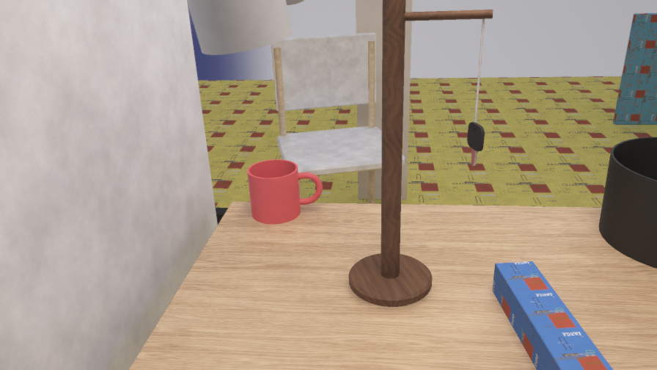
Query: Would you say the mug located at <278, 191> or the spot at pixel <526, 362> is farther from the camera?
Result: Farther: the mug located at <278, 191>
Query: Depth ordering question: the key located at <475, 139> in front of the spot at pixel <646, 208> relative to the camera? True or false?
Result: true
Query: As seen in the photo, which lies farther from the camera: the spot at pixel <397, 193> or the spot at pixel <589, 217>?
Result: The spot at pixel <589, 217>, it's more distant.
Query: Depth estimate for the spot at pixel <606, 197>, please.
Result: Depth: 73.8 centimeters.
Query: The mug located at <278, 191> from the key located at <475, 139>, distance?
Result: Looks like 33.9 centimeters.
